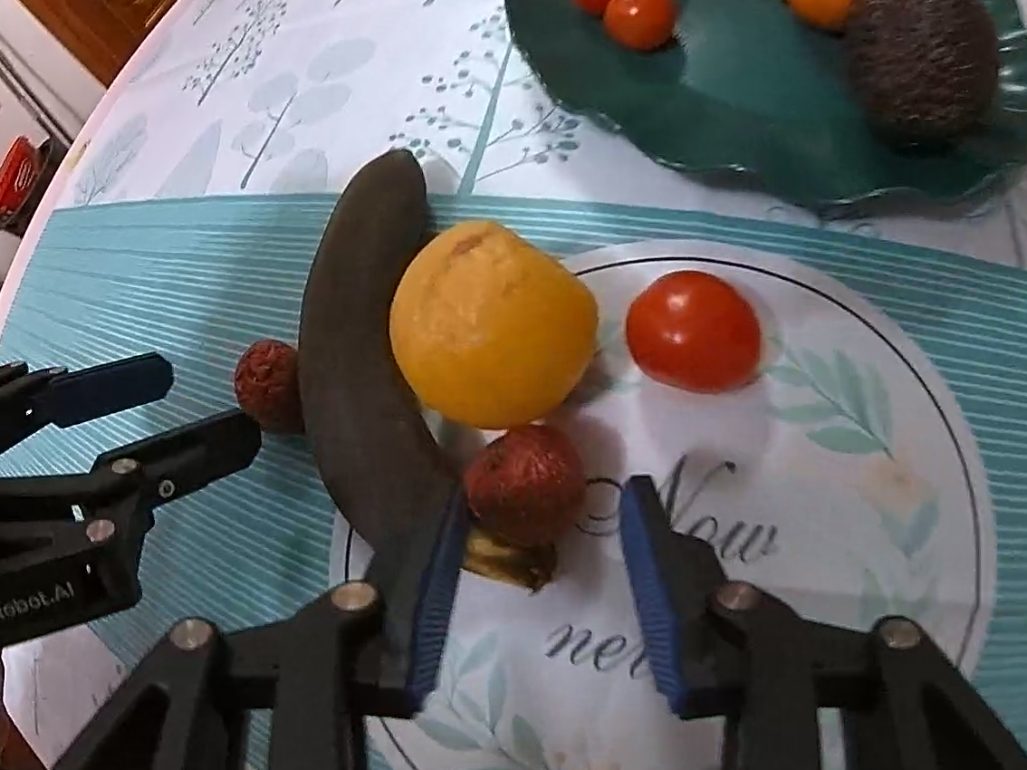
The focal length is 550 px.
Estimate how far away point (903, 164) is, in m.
0.150
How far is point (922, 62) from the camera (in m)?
0.124
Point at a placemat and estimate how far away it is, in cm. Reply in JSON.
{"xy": [861, 553], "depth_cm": 12.6}
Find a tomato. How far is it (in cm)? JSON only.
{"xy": [693, 330], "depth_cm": 13.5}
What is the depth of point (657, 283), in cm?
14.5
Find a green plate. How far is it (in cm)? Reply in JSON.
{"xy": [722, 103], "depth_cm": 18.4}
